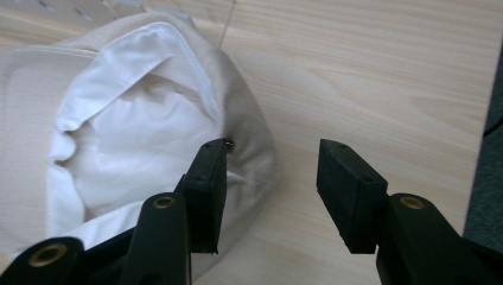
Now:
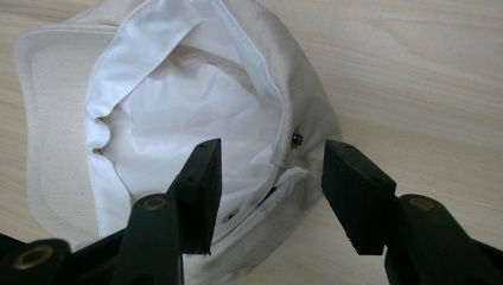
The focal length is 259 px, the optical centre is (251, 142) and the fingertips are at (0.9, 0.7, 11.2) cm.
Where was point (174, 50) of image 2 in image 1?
[146, 77]
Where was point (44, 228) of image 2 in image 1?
out of view
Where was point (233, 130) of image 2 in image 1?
[190, 148]
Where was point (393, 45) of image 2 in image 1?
[329, 89]
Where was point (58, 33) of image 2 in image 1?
[42, 53]
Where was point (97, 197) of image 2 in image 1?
[51, 209]
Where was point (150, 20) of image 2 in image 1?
[126, 50]
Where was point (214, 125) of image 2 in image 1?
[174, 143]
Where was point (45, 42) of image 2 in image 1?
[28, 59]
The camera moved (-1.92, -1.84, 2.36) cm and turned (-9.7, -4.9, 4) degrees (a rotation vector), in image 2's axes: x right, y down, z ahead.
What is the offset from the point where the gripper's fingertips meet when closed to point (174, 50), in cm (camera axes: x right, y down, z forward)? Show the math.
Same point in image 1: (146, 77)
Lens distortion: small
With the camera's turn undone = (146, 77) rotated by (9.7, 4.9, -4) degrees = (160, 38)
Parallax in x = 160 − 174 = -14 px
Pixels from centre = 160 − 251 = -91 px
Depth = (focal length × move right − pixels from centre × move ahead) / parallax = (259 × (-1.92) − (-91) × 2.36) / (-14) = (-497.28 − (-214.76)) / (-14) = -282.52 / (-14) = 20.2 cm
Right of the camera = (x − centre x) × depth / focal length = (174 − 251) × 20.2 / 259 = -6.0 cm
Down from the camera = (y − centre y) × depth / focal length = (50 − 142) × 20.2 / 259 = -7.2 cm
Offset = (right, down, depth) − fingertips = (-6.0, -7.2, 20.2) − (0.9, 0.7, 11.2) = (-6.9, -7.9, 9.0) cm
Between the fingers? no
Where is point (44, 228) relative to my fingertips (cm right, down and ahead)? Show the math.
Same point in image 1: out of view, so can't triangulate
Estimated depth ≈ 25.5 cm
Right of the camera ≈ -20.6 cm
Down from the camera ≈ 8.6 cm
Offset = (right, down, depth) − fingertips = (-20.6, 8.6, 25.5) − (0.9, 0.7, 11.2) = (-21.5, 7.9, 14.3) cm
Between the fingers? no
